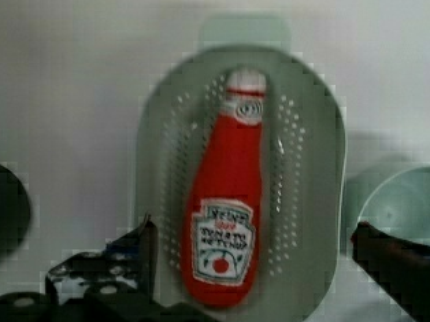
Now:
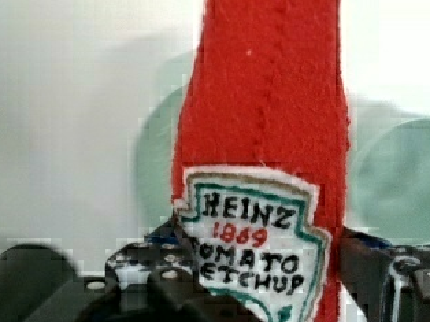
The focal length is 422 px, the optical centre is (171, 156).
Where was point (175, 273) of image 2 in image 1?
on the gripper
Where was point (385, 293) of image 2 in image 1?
on the gripper
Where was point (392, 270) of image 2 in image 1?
on the gripper
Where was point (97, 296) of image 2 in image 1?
on the gripper
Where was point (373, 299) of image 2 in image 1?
on the gripper
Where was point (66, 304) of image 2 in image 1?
on the gripper
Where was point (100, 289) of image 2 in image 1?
on the gripper
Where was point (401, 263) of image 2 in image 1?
on the gripper
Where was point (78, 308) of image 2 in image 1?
on the gripper
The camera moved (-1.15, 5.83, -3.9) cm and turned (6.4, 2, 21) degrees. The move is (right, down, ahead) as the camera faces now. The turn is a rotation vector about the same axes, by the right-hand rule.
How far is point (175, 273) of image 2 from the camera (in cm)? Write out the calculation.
Match in image 1: it moves with the camera, so can't triangulate
Depth by eye ≈ 11.1 cm
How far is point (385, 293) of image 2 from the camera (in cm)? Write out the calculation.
Match in image 1: it moves with the camera, so can't triangulate
Depth by eye ≈ 12.2 cm
